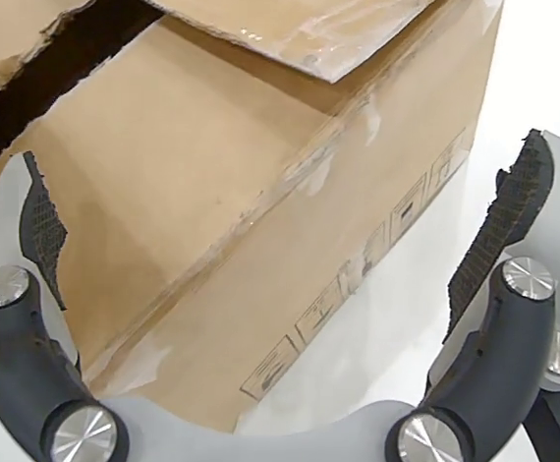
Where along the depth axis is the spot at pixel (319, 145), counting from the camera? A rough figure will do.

164 millimeters

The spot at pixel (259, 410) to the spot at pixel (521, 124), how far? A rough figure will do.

251 millimeters

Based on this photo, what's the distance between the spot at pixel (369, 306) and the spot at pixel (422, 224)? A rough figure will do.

62 millimeters

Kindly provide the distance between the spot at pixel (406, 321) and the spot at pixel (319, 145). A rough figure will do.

159 millimeters

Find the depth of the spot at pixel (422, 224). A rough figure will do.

308 millimeters

